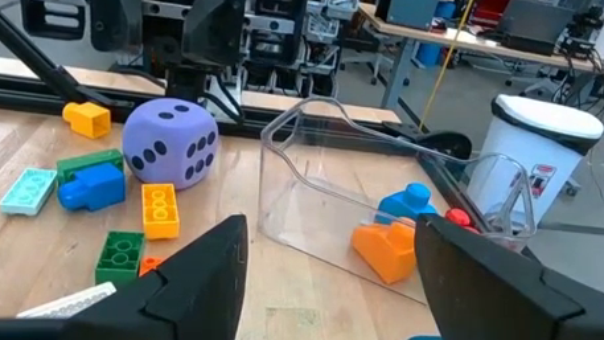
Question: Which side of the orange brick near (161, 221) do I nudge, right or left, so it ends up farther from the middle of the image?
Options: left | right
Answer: right

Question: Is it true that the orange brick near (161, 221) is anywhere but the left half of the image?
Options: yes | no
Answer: no

